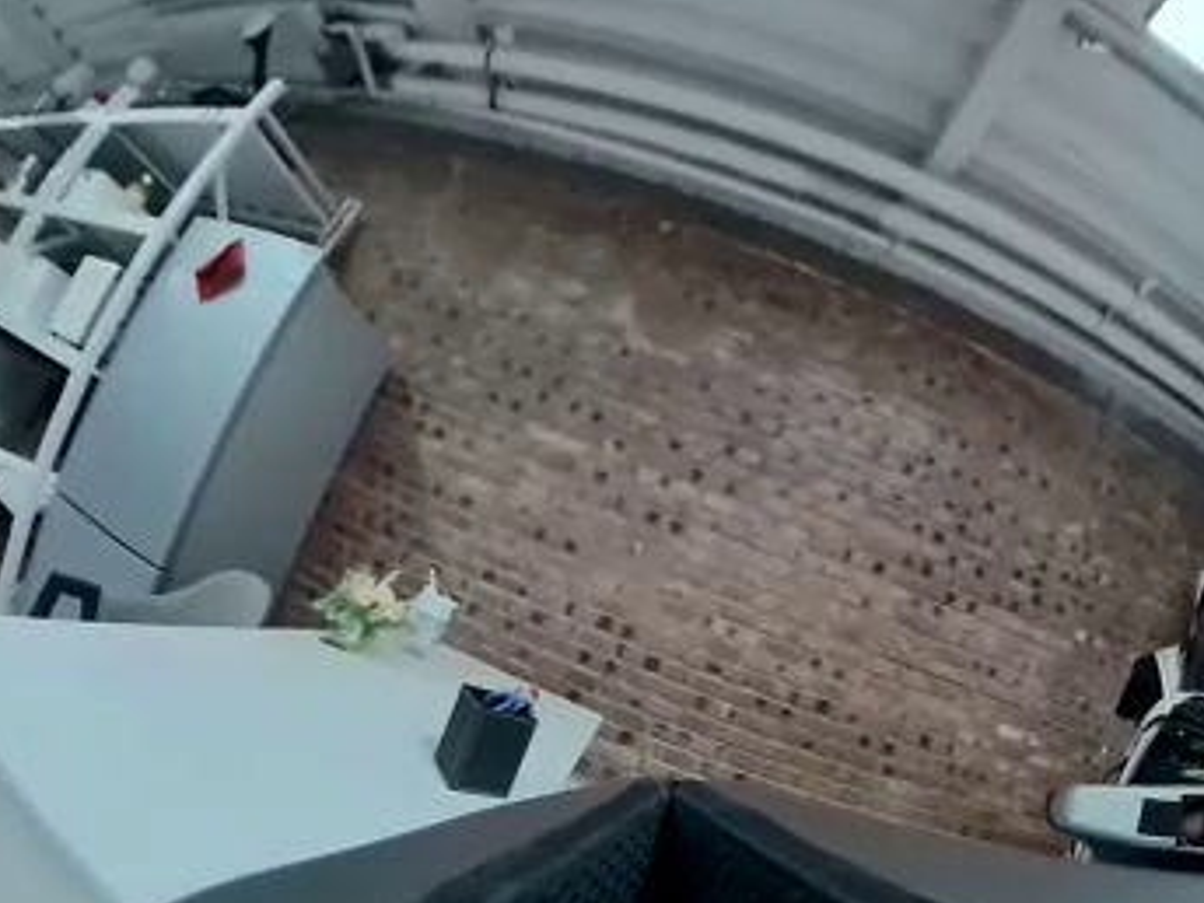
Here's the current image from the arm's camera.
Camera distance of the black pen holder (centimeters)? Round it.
roughly 62 centimeters

